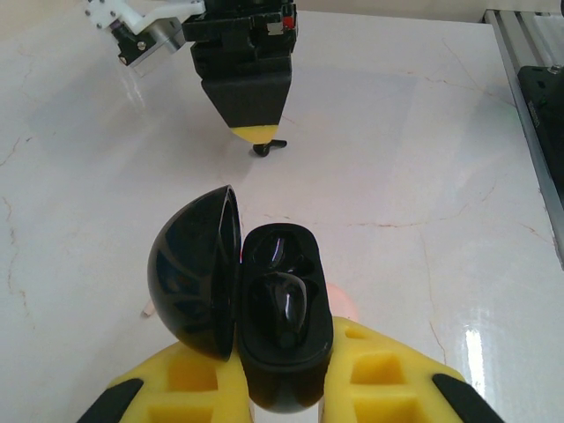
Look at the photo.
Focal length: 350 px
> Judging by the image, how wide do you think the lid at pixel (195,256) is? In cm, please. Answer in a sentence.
The lid at pixel (195,256) is approximately 2.1 cm in width.
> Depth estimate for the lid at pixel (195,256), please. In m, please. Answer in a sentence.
Seen from the camera, the lid at pixel (195,256) lies at a depth of 0.073 m.
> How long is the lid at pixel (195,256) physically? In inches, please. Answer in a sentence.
The estimate for the length of the lid at pixel (195,256) is 1.4 in.
